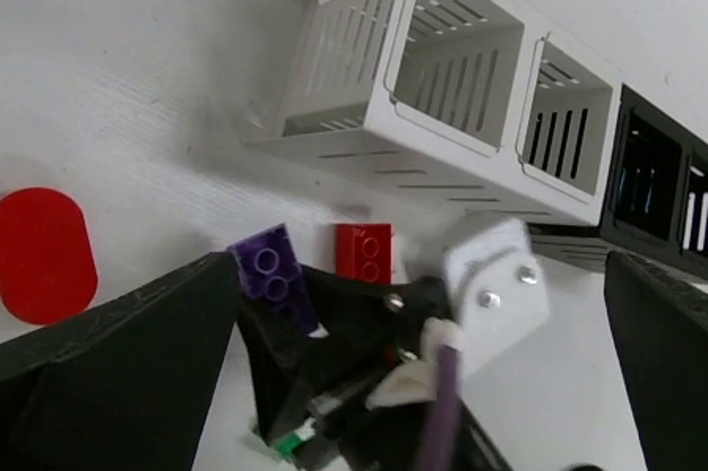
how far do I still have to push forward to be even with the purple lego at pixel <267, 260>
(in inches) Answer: 3.9 inches
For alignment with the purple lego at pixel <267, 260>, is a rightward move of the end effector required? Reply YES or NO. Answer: NO
